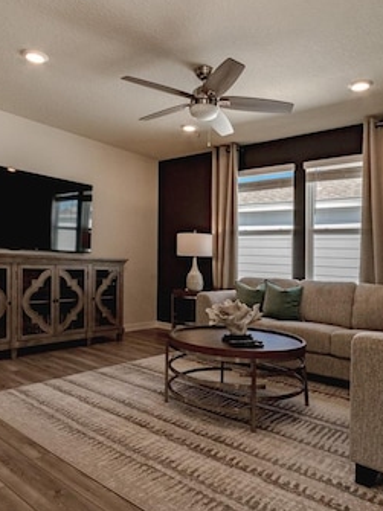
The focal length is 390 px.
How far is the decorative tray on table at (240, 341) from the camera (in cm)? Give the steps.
Edges: (222, 340), (261, 341)
Real size ≈ 25.4 cm
Size in the image = sqrt((261 - 222)^2 + (341 - 340)^2) = 39 px
Distance from the camera = focal length * real size / size in the image = 390 * 25.4 / 39 = 254.0 cm
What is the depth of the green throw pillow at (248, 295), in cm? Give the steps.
Edges: (235, 291), (265, 291)
Real size ≈ 30.9 cm
Size in the image = 265 - 235 = 30 px
Distance from the camera = focal length * real size / size in the image = 390 * 30.9 / 30 = 401.7 cm
